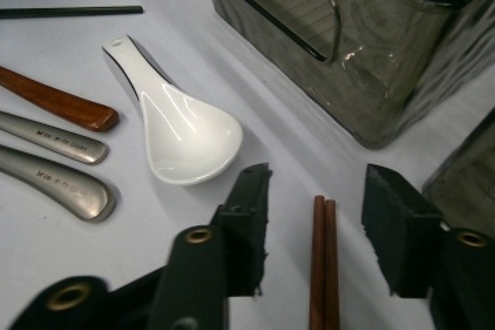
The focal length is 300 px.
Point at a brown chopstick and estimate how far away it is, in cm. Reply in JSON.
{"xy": [325, 299], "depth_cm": 11.5}
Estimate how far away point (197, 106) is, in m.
0.146
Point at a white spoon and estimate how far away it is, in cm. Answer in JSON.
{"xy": [193, 132], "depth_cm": 13.8}
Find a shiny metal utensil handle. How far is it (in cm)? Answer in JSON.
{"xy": [76, 146], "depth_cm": 14.7}
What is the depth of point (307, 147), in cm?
14.8
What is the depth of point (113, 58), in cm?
16.7
